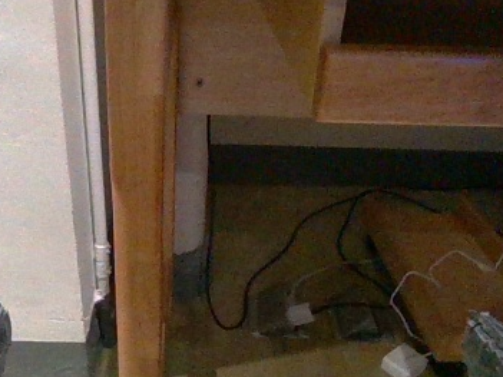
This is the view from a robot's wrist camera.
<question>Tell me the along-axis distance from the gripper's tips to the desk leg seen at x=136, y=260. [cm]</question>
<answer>29.5 centimeters.</answer>
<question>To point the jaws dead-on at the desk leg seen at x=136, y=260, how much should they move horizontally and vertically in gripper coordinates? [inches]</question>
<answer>Left 1.9 inches / down 7.6 inches.</answer>
